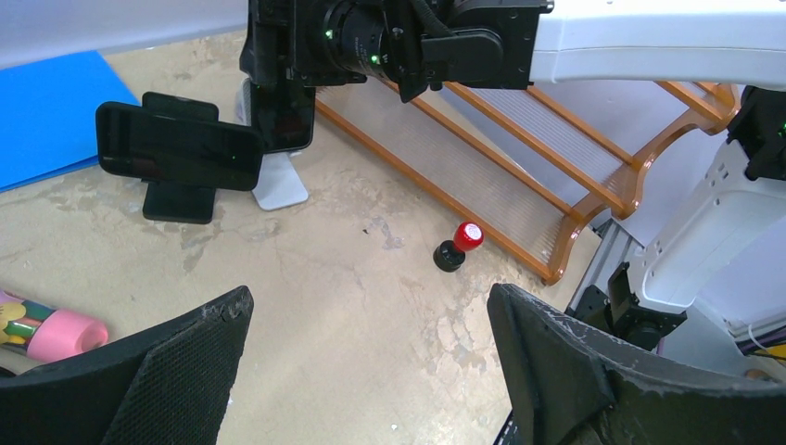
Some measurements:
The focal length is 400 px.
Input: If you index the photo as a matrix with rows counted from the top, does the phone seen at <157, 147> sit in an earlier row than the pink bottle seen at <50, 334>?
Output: yes
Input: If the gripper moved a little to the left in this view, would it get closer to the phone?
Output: yes
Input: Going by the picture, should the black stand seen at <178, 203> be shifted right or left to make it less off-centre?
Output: right
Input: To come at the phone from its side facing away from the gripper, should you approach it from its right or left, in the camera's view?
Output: left
